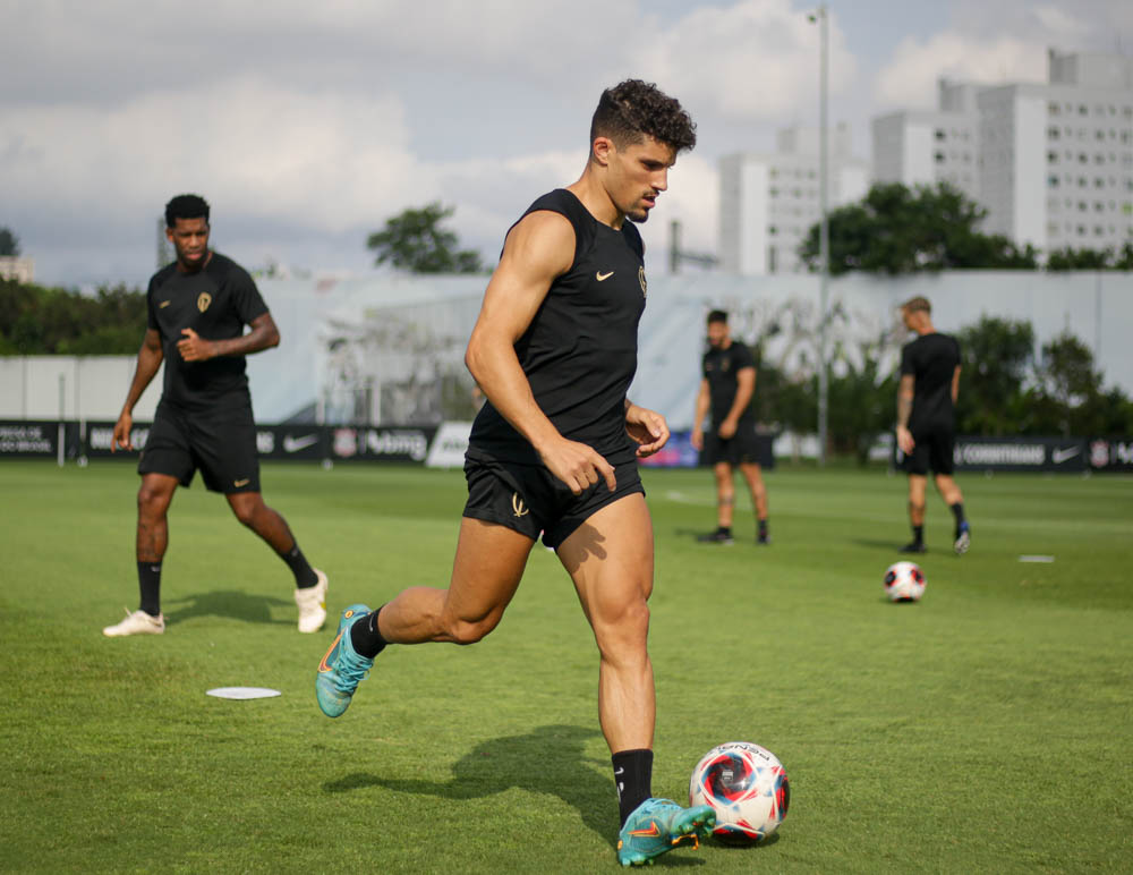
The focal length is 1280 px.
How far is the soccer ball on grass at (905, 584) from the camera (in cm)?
922.7
